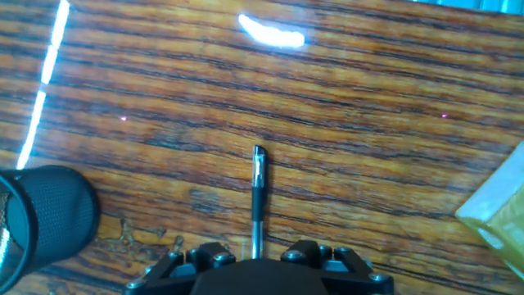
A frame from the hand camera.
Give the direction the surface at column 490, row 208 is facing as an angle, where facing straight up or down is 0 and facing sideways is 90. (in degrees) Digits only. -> 89
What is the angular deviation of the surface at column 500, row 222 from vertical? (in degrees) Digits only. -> 66
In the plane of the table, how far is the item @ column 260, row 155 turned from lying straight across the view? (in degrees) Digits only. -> 90
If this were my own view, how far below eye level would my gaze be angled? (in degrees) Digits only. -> 87
